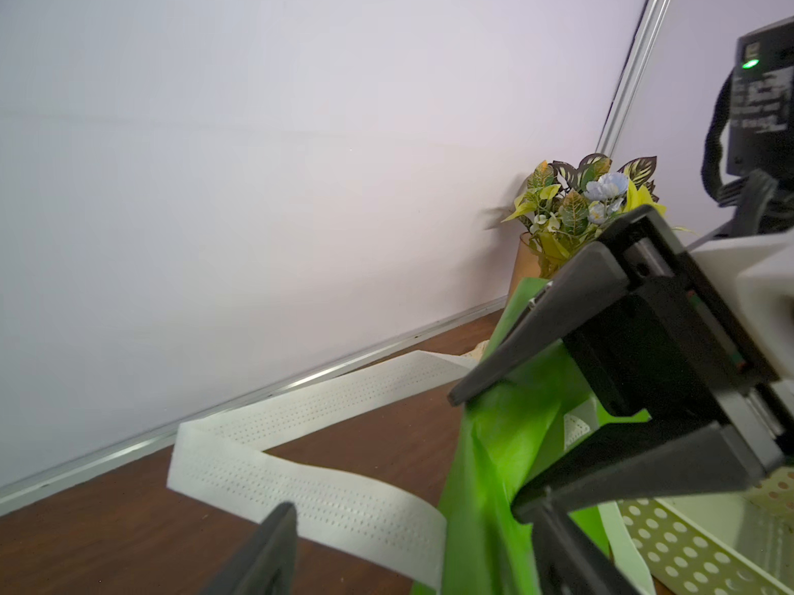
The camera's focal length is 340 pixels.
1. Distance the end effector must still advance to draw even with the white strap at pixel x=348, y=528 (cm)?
approx. 1.0 cm
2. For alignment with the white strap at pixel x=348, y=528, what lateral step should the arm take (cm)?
2.1 cm left
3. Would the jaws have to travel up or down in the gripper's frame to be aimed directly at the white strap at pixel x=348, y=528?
down
